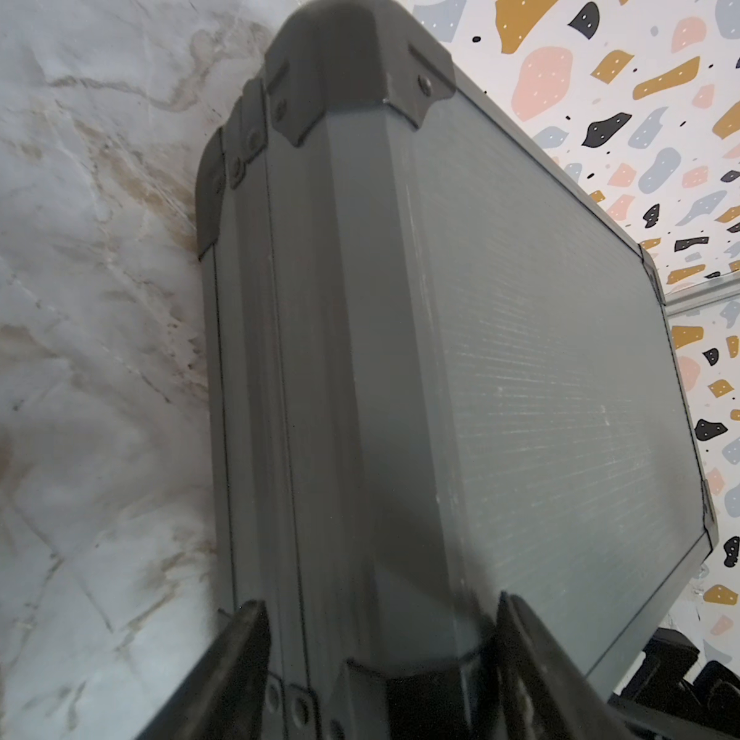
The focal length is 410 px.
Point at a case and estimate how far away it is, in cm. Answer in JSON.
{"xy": [453, 438], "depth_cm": 9.3}
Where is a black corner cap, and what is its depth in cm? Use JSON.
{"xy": [350, 55], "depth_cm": 10.4}
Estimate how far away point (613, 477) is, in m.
0.169
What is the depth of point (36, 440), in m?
0.122
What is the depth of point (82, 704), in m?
0.117
